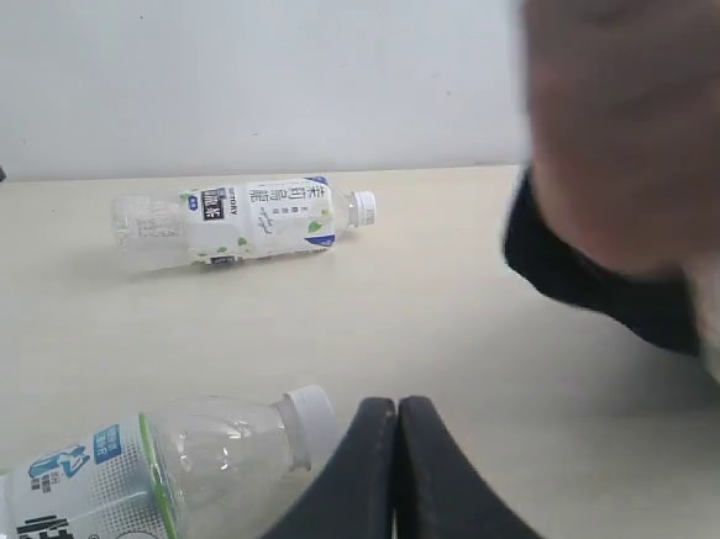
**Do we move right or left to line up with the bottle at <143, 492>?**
Left.

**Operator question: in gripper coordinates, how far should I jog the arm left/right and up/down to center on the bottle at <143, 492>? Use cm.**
Left by 10.2 cm, down by 9.8 cm.

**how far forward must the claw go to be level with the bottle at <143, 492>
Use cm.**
10.4 cm.

